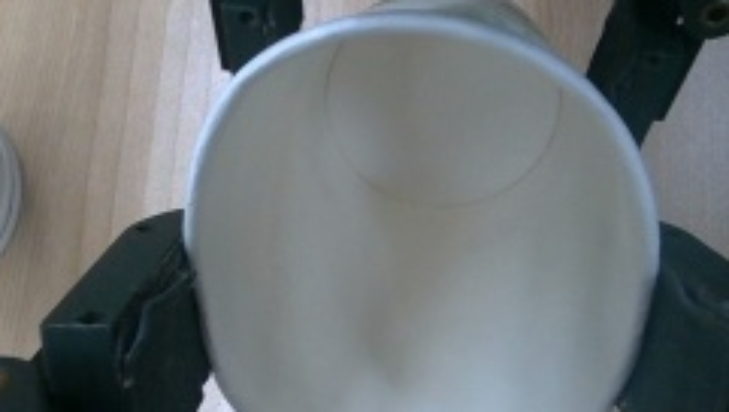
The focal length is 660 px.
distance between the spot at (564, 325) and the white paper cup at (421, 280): 0.034 m
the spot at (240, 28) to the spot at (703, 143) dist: 0.145 m
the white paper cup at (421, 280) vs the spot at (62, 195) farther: the spot at (62, 195)
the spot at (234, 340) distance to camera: 0.096 m
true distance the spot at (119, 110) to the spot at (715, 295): 0.202 m
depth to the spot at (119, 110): 0.228 m
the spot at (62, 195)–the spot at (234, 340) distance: 0.154 m
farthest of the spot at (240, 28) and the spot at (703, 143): the spot at (703, 143)
